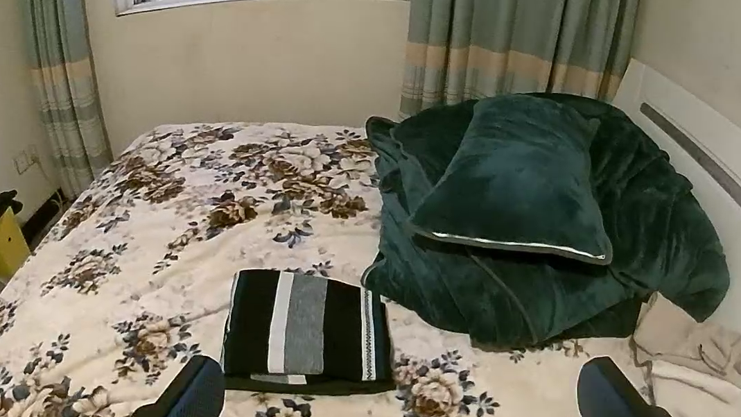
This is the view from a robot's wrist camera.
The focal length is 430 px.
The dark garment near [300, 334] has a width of 280 mm.
